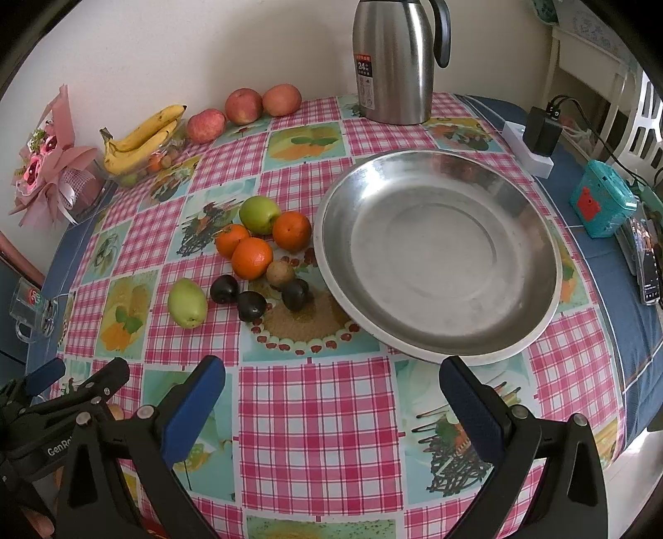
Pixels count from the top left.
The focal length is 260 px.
Say whether pixel (226, 320) sits closer to the lens than pixel (462, 481) does. No
Does pixel (462, 345) sit beyond the 0.3 meters mark from the camera? No
how far away is pixel (435, 123) from the camera in this shot 0.334 meters
Which has the larger distance to the camera, pixel (383, 159) or pixel (473, 289)? Pixel (383, 159)
What's the camera depth reading for pixel (119, 359)? 0.131 meters
Estimate the true distance between pixel (119, 359) and pixel (226, 320). 0.108 meters
Find the real distance, not the image one, between pixel (462, 481) and pixel (473, 289). 0.163 meters
